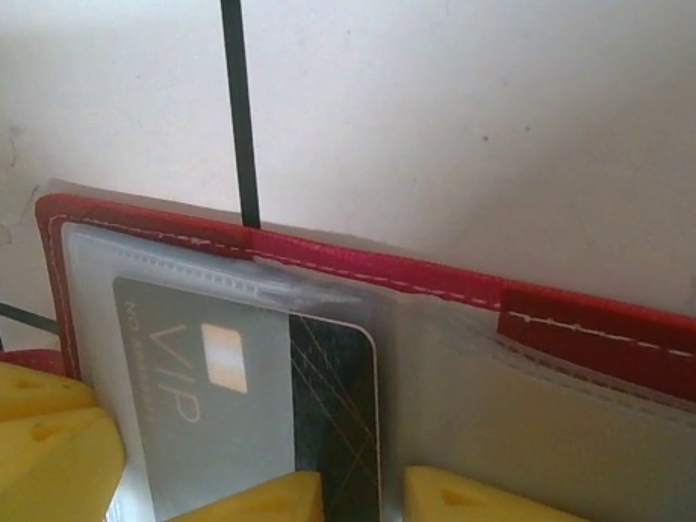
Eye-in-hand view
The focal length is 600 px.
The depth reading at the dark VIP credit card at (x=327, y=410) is 4in.
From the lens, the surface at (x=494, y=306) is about 3in away.
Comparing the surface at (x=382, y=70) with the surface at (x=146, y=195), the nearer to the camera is the surface at (x=382, y=70).
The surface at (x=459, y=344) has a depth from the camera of 3in.
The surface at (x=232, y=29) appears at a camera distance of 4in.
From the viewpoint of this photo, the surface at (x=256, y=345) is 4in away.
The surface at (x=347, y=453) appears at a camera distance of 4in.
